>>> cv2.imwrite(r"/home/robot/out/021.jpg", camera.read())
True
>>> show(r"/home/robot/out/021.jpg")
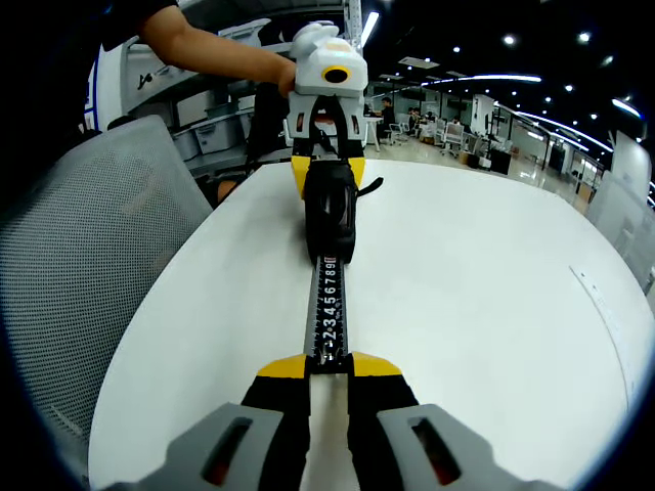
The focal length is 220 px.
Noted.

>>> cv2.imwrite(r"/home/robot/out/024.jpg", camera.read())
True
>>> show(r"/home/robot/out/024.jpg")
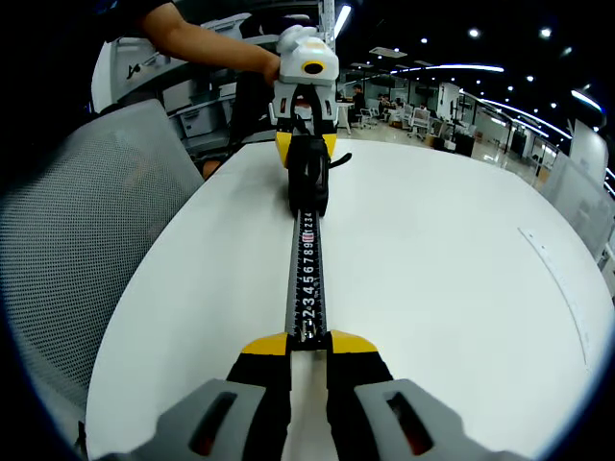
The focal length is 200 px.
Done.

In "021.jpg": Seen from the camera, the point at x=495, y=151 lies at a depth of 3162mm.
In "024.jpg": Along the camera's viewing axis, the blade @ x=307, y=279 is 154mm out.
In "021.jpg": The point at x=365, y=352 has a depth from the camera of 135mm.
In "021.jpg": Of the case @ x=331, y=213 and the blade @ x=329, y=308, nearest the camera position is the blade.
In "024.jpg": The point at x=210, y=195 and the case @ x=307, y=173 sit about 180mm from each other.
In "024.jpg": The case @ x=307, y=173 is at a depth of 213mm.
